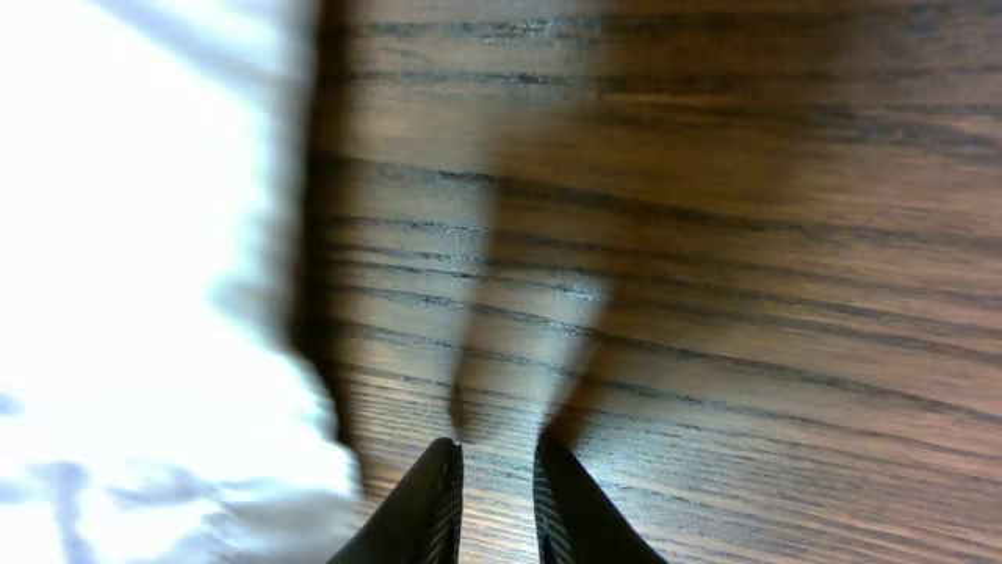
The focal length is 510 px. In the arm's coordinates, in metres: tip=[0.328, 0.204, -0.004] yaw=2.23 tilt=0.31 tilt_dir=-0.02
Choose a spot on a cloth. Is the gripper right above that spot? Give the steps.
Cloth: pixel (176, 462)
Where the gripper would land: (499, 446)
Gap right in the image ≈ -0.083 m
Gap up in the image ≈ -0.029 m
Image right, in the arm's axes = (cos(yaw), sin(yaw)) = (cos(2.23), sin(2.23)) = (-0.612, 0.790)
Image up, in the arm's axes = (-sin(yaw), cos(yaw)) = (-0.790, -0.612)
Move = gap right * image right + gap up * image up = -0.083 * (-0.612, 0.790) + (-0.029) * (-0.790, -0.612) = (0.074, -0.048) m
New position = tip + move = (0.328, 0.204) + (0.074, -0.048) = (0.402, 0.156) m
Distance to move = sqrt(0.074^2 + (-0.048)^2) = 0.088 m
Lined up (within 0.02 m)? 0.088 >= 0.02, so no
